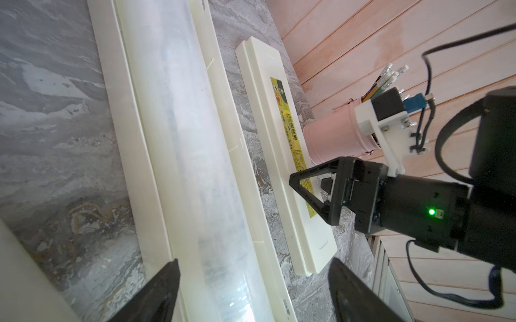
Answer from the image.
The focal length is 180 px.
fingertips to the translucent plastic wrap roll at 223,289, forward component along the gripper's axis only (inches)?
Approx. 0.2 in
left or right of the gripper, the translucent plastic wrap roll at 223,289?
Left
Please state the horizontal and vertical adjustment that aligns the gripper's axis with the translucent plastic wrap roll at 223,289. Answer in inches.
Left by 0.7 in / down by 1.1 in
